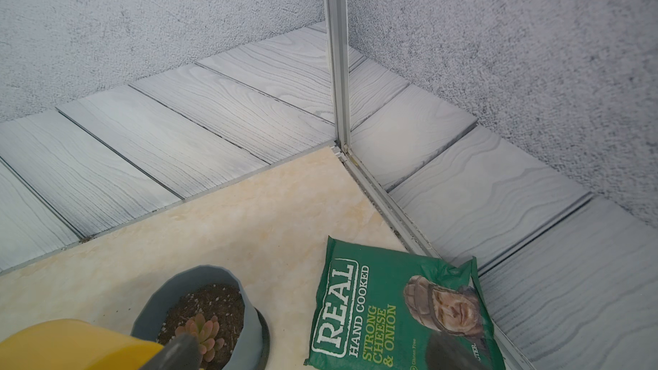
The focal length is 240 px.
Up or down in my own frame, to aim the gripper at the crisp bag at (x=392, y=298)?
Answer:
down
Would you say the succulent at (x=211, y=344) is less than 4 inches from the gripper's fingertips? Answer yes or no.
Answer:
no
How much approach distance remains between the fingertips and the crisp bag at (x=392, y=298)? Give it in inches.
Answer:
8 inches
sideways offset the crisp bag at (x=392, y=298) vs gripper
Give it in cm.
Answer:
11 centimetres right
